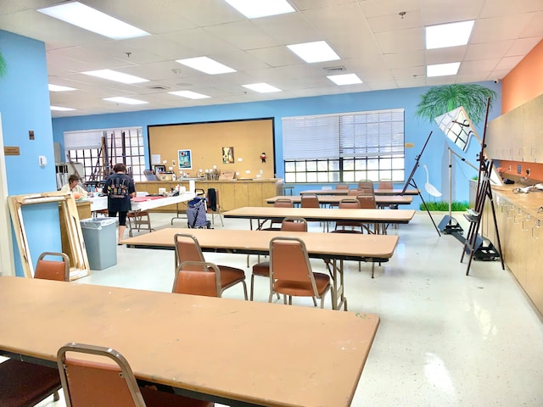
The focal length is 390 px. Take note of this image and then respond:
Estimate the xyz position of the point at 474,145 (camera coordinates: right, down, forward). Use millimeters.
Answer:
(5026, -1437, 9758)

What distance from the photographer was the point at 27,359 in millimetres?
1605

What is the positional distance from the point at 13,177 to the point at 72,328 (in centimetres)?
387

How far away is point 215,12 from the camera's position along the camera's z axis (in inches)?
175

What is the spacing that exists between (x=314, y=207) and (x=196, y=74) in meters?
3.48

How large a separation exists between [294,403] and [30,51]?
221 inches

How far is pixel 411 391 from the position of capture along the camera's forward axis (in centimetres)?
247

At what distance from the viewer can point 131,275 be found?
532 cm

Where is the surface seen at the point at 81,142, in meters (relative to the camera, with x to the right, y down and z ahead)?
(-6.41, -2.05, 13.34)

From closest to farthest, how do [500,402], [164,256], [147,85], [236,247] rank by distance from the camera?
[500,402] → [236,247] → [164,256] → [147,85]

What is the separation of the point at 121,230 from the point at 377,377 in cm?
581

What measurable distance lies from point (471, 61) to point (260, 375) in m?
7.63

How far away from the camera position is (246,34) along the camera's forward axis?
207 inches

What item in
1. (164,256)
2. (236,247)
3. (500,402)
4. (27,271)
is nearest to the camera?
(500,402)

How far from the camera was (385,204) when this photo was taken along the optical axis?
278 inches

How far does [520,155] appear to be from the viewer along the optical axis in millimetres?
5805

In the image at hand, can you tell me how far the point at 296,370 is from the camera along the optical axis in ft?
4.45

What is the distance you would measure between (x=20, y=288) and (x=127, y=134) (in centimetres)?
1132

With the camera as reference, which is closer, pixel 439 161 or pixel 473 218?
pixel 473 218

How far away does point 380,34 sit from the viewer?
5.43 m

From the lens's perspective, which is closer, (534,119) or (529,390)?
(529,390)

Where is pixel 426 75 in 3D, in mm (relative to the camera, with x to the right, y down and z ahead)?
(3299, -2721, 8406)

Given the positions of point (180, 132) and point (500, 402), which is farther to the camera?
point (180, 132)
